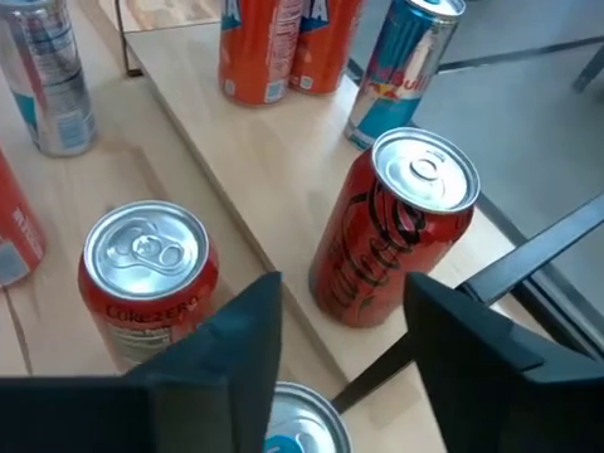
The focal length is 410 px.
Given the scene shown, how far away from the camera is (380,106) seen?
33.4 cm

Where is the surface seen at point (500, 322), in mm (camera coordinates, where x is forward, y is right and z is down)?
(74, 37, 18)

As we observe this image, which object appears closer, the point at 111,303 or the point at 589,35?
the point at 111,303

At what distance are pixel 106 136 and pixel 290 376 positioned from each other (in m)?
0.276

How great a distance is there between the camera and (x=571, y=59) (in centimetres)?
268.3

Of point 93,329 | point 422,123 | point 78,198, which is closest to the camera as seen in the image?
point 93,329

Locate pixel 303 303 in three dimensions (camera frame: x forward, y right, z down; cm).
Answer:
(27.3, 0.1, 5.1)

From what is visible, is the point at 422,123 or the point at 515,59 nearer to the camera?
the point at 422,123

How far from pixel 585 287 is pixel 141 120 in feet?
5.544

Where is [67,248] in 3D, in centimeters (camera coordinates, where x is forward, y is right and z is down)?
(31.4, -17.8, 1.7)

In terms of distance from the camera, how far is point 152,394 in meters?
0.038

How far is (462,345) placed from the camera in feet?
0.244

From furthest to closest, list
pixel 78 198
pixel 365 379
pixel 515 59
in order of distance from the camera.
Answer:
pixel 515 59 > pixel 78 198 > pixel 365 379

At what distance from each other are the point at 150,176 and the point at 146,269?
208 mm

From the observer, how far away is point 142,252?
0.188 meters

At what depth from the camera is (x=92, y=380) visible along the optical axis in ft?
0.119

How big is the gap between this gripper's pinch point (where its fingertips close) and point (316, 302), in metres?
0.165

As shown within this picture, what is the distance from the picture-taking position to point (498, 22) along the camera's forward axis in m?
2.820

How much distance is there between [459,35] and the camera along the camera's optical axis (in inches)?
101.36

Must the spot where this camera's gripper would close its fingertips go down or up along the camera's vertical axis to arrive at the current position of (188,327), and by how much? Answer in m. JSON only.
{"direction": "down", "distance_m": 0.032}

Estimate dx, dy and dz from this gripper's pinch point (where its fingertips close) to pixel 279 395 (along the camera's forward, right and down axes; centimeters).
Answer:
(4.5, -2.2, 4.6)

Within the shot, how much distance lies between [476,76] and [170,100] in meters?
2.366

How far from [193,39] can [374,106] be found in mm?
219

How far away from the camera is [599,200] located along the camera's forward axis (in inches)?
7.25

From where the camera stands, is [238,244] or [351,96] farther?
[351,96]

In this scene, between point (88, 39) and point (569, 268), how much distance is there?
1.722m

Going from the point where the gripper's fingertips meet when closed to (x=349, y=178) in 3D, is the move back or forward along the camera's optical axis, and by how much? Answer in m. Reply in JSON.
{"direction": "forward", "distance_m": 0.096}
